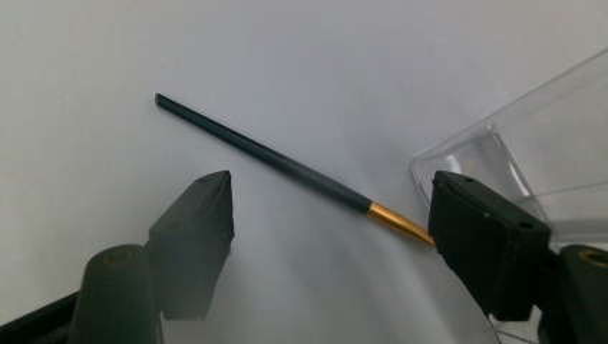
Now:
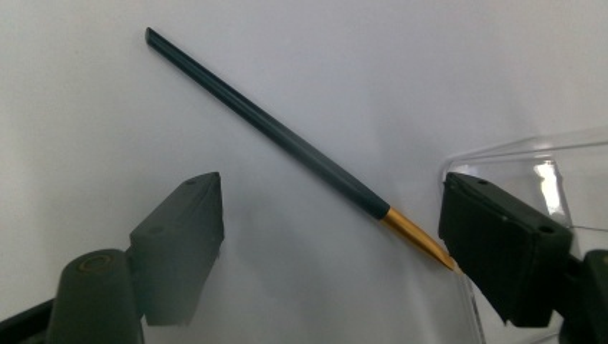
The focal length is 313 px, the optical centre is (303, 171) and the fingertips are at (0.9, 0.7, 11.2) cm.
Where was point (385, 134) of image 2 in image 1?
[356, 144]
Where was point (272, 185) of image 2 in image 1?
[270, 199]
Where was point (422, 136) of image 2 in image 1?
[387, 142]
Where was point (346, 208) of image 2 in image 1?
[335, 209]
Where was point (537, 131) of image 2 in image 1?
[478, 119]
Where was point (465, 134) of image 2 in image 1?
[422, 133]
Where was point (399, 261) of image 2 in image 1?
[387, 246]
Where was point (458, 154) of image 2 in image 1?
[421, 151]
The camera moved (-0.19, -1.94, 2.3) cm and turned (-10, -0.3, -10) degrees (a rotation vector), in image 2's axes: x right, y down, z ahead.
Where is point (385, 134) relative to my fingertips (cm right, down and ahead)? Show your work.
Match in image 1: (356, 144)
Lens distortion: small
Corrected for the turn = (356, 144) rotated by (10, 0.3, 10) degrees = (368, 98)
Shift in y = 98 - 134 = -36 px
Pixels from centre = 98 - 171 = -73 px
Depth = (focal length * move down - pixels from centre * move ahead) / shift = (313 * (-1.94) - (-73) * 2.3) / (-36) = (-607.22 - (-167.9)) / (-36) = -439.32 / (-36) = 12.2 cm
Right of the camera = (x - centre x) * depth / focal length = (385 - 303) * 12.2 / 313 = 3.2 cm
Down from the camera = (y - centre y) * depth / focal length = (134 - 171) * 12.2 / 313 = -1.4 cm
Offset = (right, down, depth) - fingertips = (3.2, -1.4, 12.2) - (0.9, 0.7, 11.2) = (2.3, -2.1, 1.0) cm
Between the fingers? no
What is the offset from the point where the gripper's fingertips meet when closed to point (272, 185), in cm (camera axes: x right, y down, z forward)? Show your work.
Match in image 1: (270, 199)
Lens distortion: small
Corrected for the turn = (270, 199) rotated by (10, 0.3, 10) degrees = (272, 138)
Shift in y = 138 - 185 = -47 px
Pixels from centre = 138 - 171 = -33 px
Depth = (focal length * move down - pixels from centre * move ahead) / shift = (313 * (-1.94) - (-33) * 2.3) / (-47) = (-607.22 - (-75.9)) / (-47) = -531.32 / (-47) = 11.3 cm
Right of the camera = (x - centre x) * depth / focal length = (272 - 303) * 11.3 / 313 = -1.1 cm
Down from the camera = (y - centre y) * depth / focal length = (185 - 171) * 11.3 / 313 = 0.5 cm
Offset = (right, down, depth) - fingertips = (-1.1, 0.5, 11.3) - (0.9, 0.7, 11.2) = (-2.0, -0.2, 0.1) cm
Between the fingers? maybe
